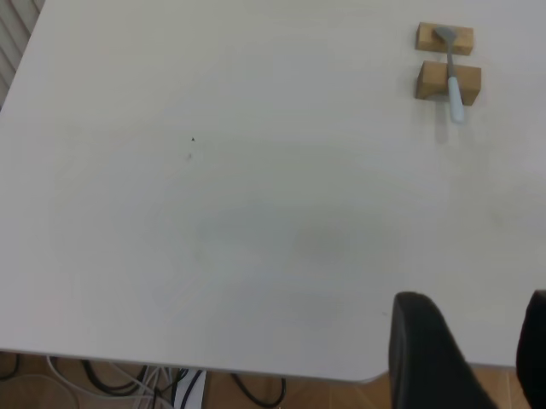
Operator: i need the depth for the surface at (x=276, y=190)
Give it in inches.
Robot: About 20.9 inches.
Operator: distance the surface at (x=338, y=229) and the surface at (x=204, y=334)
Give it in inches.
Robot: Just about 6.3 inches.
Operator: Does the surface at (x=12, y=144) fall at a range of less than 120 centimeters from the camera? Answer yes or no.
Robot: Yes.
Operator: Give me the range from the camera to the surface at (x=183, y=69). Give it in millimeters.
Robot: Estimated at 606 millimeters.
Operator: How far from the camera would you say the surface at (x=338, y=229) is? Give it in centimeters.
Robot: It's roughly 51.0 centimeters from the lens.
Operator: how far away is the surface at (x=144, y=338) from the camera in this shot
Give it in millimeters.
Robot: The camera is 464 millimeters from the surface at (x=144, y=338).
